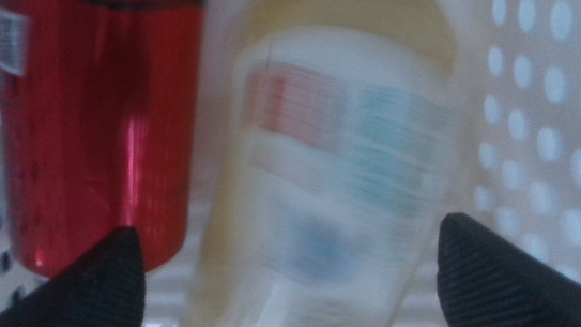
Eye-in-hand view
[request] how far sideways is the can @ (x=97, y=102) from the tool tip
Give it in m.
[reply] Left: 0.063 m
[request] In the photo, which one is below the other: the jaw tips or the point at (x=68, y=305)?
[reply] The point at (x=68, y=305)
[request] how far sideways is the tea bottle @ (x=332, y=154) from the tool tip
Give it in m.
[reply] Right: 0.016 m
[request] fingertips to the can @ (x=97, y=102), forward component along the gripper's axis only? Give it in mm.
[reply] 52 mm
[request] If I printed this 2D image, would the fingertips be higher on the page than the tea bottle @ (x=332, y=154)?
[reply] No
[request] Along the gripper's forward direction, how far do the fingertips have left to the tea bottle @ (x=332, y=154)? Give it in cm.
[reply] 6.6 cm
